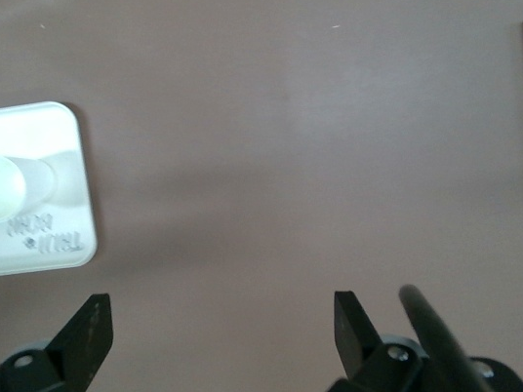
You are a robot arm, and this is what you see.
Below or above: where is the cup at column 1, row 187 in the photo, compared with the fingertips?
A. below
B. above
B
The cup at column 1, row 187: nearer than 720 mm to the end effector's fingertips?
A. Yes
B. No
A
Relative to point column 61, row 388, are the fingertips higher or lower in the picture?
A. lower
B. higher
B
